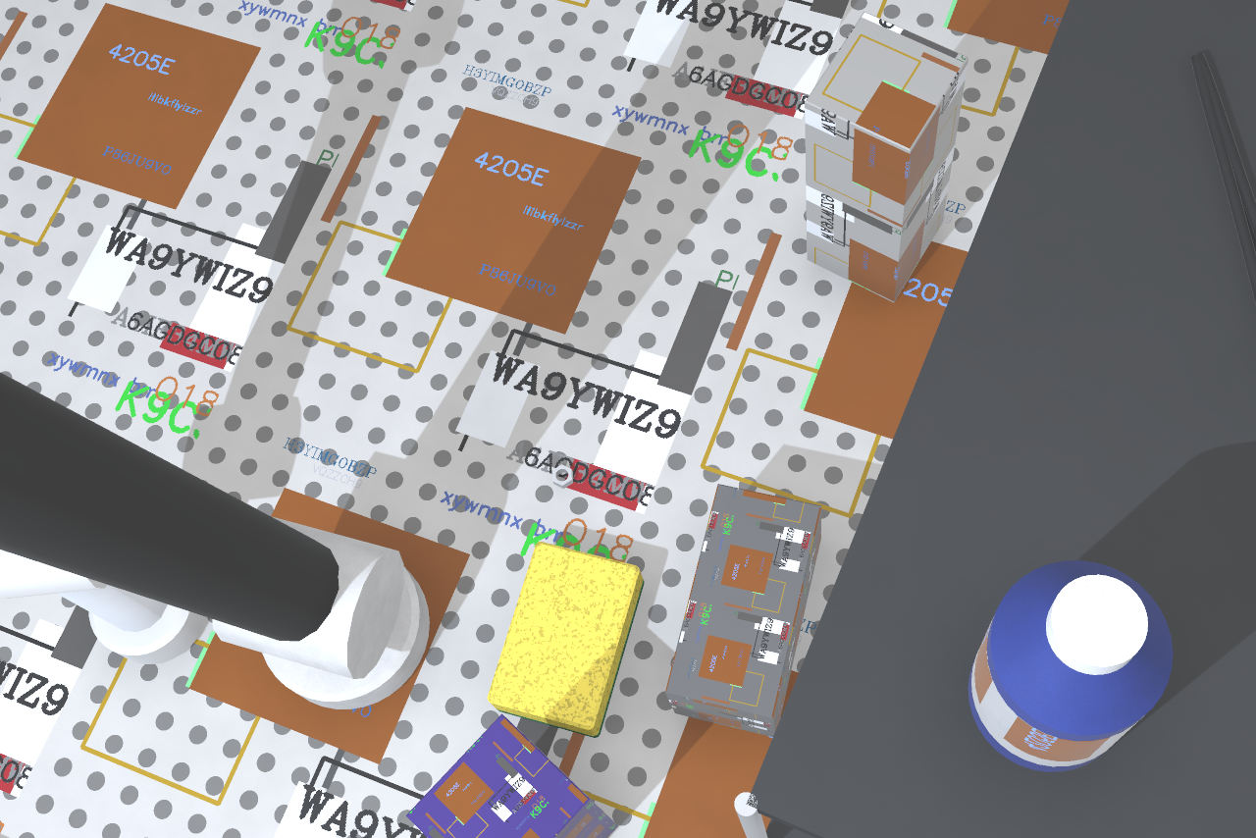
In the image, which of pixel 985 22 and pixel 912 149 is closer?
pixel 912 149

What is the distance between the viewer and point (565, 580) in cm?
97.6

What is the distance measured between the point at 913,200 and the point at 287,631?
1.450 ft

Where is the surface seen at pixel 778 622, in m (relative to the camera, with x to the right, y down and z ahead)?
(0.088, 0.118, 0.913)

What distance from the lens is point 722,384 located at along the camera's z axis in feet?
3.430

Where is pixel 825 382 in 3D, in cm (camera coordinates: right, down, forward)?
(13.1, -2.4, 103.8)

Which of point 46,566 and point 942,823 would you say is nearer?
point 942,823

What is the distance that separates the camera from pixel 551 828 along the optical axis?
0.828 m

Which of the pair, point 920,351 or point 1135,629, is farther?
point 920,351

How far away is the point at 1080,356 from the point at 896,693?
0.541ft

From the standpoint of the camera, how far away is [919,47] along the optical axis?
889 millimetres

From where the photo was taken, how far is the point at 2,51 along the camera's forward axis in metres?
1.210

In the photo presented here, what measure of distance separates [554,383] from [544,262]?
0.091 m

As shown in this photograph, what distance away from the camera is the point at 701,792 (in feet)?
3.127

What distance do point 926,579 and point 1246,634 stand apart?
125 millimetres

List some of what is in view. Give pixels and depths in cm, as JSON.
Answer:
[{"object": "box", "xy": [745, 610], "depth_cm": 91.8}, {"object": "sponge", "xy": [566, 639], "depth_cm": 96.3}]

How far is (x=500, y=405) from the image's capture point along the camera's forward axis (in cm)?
105.8

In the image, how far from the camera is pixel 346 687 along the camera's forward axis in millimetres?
965
